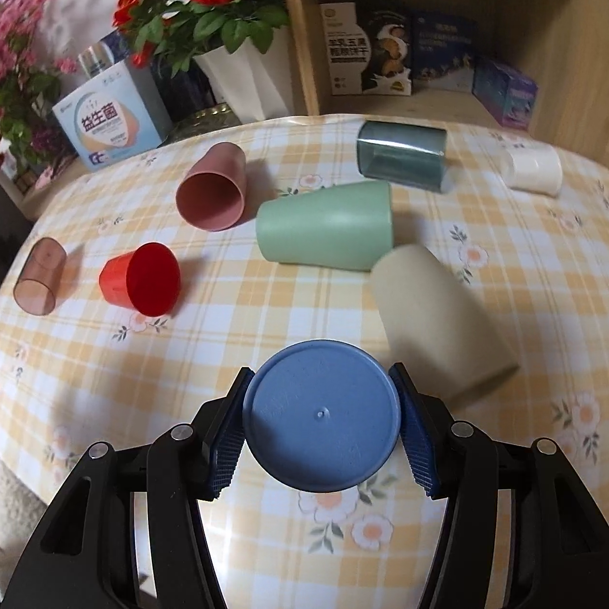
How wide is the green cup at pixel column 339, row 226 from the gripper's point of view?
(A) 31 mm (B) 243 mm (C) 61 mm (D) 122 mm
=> C
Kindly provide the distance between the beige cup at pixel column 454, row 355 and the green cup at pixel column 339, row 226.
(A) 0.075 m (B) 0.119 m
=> B
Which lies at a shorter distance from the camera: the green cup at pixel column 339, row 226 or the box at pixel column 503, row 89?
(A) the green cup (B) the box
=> A
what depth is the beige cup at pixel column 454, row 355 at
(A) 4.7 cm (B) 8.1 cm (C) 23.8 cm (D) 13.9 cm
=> D
